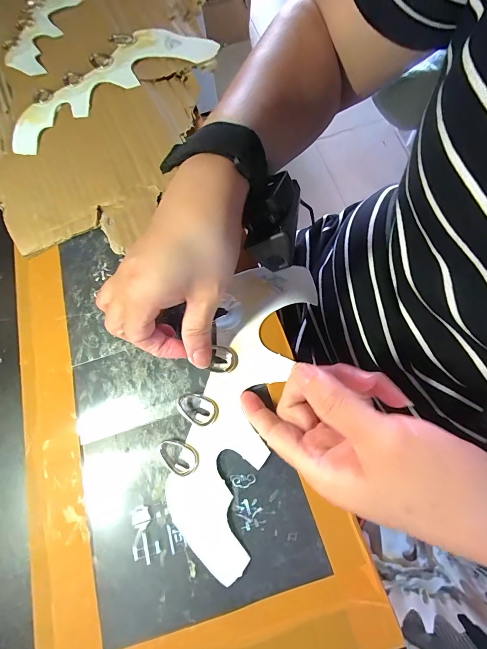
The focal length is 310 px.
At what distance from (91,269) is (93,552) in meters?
0.210

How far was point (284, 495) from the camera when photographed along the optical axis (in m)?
0.201

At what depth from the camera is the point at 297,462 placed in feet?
0.541

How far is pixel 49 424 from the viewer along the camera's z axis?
0.735ft

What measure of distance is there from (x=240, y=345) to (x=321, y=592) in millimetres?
161

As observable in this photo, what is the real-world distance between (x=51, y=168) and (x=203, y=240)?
0.222 m

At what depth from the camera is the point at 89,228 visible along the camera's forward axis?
276 millimetres

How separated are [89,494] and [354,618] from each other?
180 millimetres

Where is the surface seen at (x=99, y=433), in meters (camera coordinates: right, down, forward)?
(-0.105, 0.079, 0.222)

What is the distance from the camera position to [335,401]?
150mm

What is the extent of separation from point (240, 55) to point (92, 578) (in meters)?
1.954

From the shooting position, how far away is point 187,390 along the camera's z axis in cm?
22.7

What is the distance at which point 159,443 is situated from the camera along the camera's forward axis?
0.704ft

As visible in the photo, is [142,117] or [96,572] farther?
[142,117]

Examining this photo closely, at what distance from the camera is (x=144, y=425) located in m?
0.222

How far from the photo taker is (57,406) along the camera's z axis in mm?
228

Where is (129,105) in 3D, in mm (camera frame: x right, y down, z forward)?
(-119, -228, 319)

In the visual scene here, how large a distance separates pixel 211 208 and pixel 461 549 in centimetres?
20.3

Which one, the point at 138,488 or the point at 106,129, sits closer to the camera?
the point at 138,488

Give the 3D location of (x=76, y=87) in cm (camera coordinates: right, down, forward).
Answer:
(-17.4, -24.7, 31.8)

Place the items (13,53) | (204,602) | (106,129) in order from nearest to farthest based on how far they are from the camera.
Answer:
(204,602), (106,129), (13,53)

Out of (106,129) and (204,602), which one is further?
(106,129)

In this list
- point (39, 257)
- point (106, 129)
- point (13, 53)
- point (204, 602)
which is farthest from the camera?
point (13, 53)
